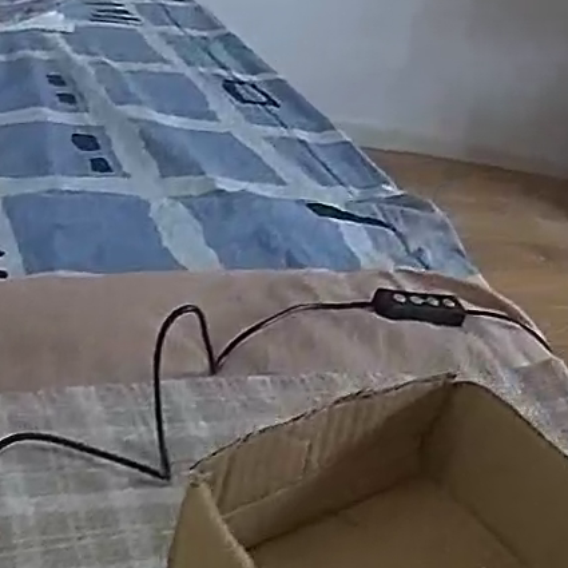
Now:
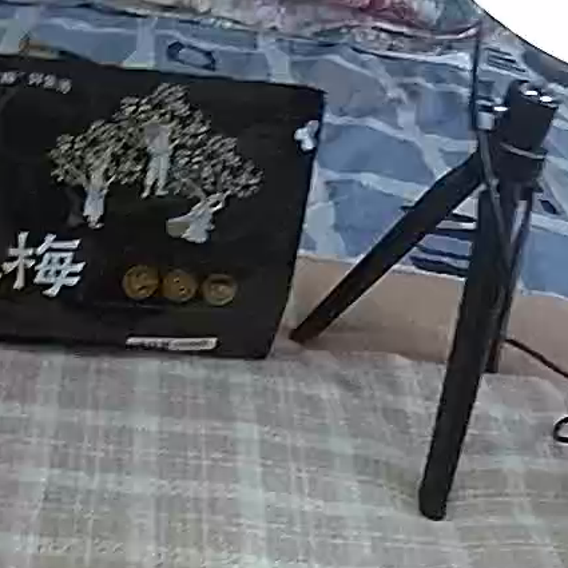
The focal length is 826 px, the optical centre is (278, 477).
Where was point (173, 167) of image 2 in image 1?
out of view
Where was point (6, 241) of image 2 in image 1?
out of view
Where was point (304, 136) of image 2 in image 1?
out of view
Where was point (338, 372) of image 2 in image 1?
out of view
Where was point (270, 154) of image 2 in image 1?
out of view
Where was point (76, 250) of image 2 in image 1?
out of view
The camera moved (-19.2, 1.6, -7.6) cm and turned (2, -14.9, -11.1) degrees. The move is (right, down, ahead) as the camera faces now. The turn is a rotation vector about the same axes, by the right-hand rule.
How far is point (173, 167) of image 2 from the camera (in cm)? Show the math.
In image 1: out of view, so can't triangulate
Depth ≈ 36.3 cm
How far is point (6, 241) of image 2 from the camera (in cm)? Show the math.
In image 1: out of view, so can't triangulate
Depth ≈ 36.6 cm
